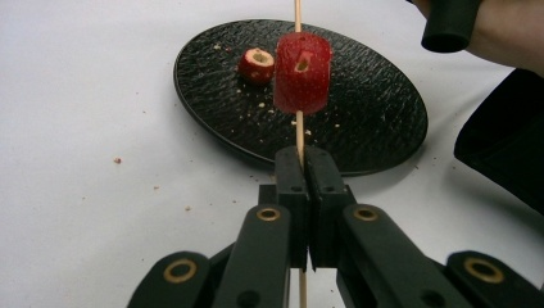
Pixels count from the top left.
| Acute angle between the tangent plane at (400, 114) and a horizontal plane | 17° |
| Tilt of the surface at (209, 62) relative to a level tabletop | 19° |
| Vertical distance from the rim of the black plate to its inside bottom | 0.015 m |
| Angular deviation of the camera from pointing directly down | 43° |
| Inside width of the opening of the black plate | 0.192 m |
